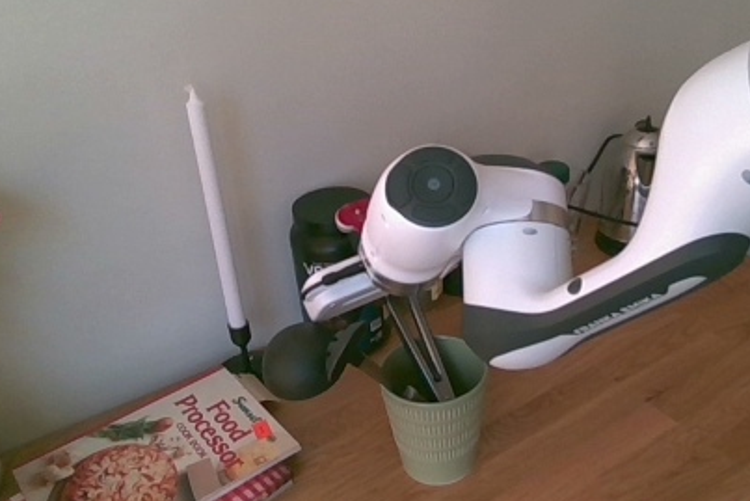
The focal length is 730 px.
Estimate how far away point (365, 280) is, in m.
0.725
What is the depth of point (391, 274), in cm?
67.3
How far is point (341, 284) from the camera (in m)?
0.718
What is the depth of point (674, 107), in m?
0.498
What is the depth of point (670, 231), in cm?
49.9
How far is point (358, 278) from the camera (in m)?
0.724
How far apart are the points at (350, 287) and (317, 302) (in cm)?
3.7
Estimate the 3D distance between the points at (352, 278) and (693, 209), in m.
0.355
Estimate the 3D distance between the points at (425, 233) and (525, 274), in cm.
9.2
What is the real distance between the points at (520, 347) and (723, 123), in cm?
24.0
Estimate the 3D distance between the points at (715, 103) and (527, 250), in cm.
20.3
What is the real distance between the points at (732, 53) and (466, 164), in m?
0.213
